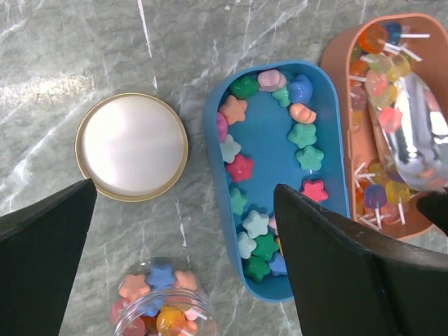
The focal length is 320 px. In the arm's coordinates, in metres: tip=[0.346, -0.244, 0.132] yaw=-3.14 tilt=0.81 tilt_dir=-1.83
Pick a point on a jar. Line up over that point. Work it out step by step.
Jar: pixel (161, 306)
Where the gripper would land: (152, 158)
Gap right in the image ≈ 0.005 m
Gap up in the image ≈ -0.119 m
Image right, in the arm's axes = (cos(yaw), sin(yaw)) = (cos(-3.14), sin(-3.14)) = (-1.000, -0.002)
Image up, in the arm's axes = (-sin(yaw), cos(yaw)) = (0.002, -1.000)
Move = gap right × image right + gap up × image up = 0.005 × (-1.000, -0.002) + (-0.119) × (0.002, -1.000) = (-0.005, 0.119) m
New position = tip + move = (0.346, -0.244) + (-0.005, 0.119) = (0.341, -0.125) m
Length of the move = √((-0.005)² + 0.119²) = 0.119 m
Lined up before the move (within 0.02 m)? 0.119 ≥ 0.02, so no
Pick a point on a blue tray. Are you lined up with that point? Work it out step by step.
Blue tray: pixel (260, 135)
Where the gripper would land: (152, 158)
Gap right in the image ≈ 0.092 m
Gap up in the image ≈ 0.020 m
Image right, in the arm's axes = (cos(yaw), sin(yaw)) = (cos(-3.14), sin(-3.14)) = (-1.000, -0.002)
Image up, in the arm's axes = (-sin(yaw), cos(yaw)) = (0.002, -1.000)
Move = gap right × image right + gap up × image up = 0.092 × (-1.000, -0.002) + 0.020 × (0.002, -1.000) = (-0.092, -0.020) m
New position = tip + move = (0.346, -0.244) + (-0.092, -0.020) = (0.254, -0.264) m
Length of the move = √((-0.092)² + (-0.020)²) = 0.094 m
Lined up (within 0.02 m)? 0.094 ≥ 0.02, so no
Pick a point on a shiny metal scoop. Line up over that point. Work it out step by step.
Shiny metal scoop: pixel (420, 149)
Where the gripper would land: (152, 158)
Gap right in the image ≈ 0.211 m
Gap up in the image ≈ 0.011 m
Image right, in the arm's axes = (cos(yaw), sin(yaw)) = (cos(-3.14), sin(-3.14)) = (-1.000, -0.002)
Image up, in the arm's axes = (-sin(yaw), cos(yaw)) = (0.002, -1.000)
Move = gap right × image right + gap up × image up = 0.211 × (-1.000, -0.002) + 0.011 × (0.002, -1.000) = (-0.211, -0.011) m
New position = tip + move = (0.346, -0.244) + (-0.211, -0.011) = (0.135, -0.255) m
Length of the move = √((-0.211)² + (-0.011)²) = 0.211 m
Lined up before the move (within 0.02 m)? 0.211 ≥ 0.02, so no
